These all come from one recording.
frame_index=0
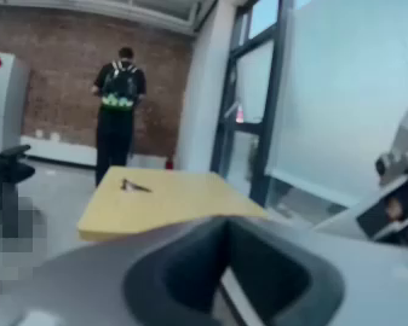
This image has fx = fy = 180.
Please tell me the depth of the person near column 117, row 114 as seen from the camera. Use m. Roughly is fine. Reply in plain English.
It's roughly 1.8 metres from the lens.
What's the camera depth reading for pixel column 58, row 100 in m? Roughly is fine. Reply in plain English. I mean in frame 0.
2.4 metres, roughly.
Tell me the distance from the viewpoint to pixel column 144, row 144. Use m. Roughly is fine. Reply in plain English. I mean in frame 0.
Somewhere near 3.0 metres.
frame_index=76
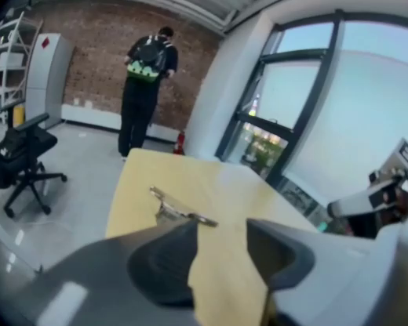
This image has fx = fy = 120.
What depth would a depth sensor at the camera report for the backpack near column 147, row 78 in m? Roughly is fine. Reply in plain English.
Looks like 1.0 metres.
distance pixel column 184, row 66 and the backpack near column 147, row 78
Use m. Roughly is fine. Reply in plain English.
Best guess: 1.4 metres.
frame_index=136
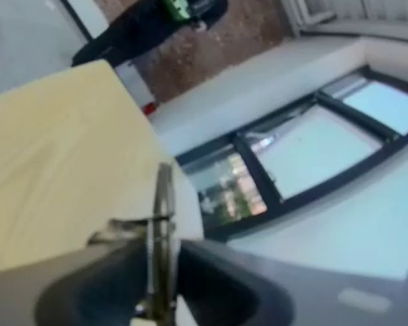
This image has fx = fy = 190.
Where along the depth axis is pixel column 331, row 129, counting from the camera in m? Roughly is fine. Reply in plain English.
It's 1.4 metres away.
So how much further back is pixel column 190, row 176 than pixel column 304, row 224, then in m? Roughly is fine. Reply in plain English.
I'd say 0.9 metres.
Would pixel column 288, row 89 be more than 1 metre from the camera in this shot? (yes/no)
yes
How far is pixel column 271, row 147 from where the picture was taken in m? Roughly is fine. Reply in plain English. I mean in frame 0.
Its depth is about 1.2 metres.
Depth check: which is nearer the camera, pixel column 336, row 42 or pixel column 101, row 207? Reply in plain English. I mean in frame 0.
I'd say pixel column 101, row 207.
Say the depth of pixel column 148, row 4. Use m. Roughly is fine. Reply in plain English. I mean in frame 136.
Maybe 1.1 metres.
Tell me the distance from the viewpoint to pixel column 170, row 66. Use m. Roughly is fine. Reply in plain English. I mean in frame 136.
2.3 metres, roughly.
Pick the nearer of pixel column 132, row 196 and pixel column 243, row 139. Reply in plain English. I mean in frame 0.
Going with pixel column 132, row 196.
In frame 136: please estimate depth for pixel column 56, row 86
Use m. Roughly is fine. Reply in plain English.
Depth: 0.2 metres.
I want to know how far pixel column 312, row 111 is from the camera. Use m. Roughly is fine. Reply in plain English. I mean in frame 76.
Around 0.6 metres.
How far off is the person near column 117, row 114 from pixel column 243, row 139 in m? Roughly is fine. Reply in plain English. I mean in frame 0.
Roughly 1.4 metres in a straight line.
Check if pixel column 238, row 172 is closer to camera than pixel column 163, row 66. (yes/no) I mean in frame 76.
yes
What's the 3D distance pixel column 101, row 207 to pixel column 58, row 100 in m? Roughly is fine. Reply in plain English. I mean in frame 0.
That's roughly 2.9 metres.
